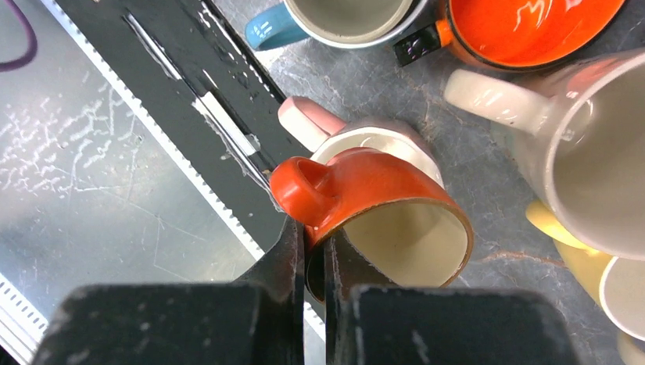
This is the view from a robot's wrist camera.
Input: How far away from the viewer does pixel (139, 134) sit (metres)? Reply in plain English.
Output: Seen from the camera, pixel (139, 134) lies at a depth of 0.340 metres.
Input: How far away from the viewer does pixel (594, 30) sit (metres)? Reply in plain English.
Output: Seen from the camera, pixel (594, 30) lies at a depth of 0.173 metres.
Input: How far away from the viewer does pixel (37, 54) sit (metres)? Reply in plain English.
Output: Seen from the camera, pixel (37, 54) lies at a depth of 0.335 metres.
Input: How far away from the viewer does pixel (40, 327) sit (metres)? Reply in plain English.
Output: Seen from the camera, pixel (40, 327) lies at a depth of 0.472 metres.
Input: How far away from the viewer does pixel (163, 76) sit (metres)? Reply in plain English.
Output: Seen from the camera, pixel (163, 76) lies at a depth of 0.316 metres.
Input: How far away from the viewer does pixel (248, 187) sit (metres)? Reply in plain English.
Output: Seen from the camera, pixel (248, 187) lies at a depth of 0.334 metres.
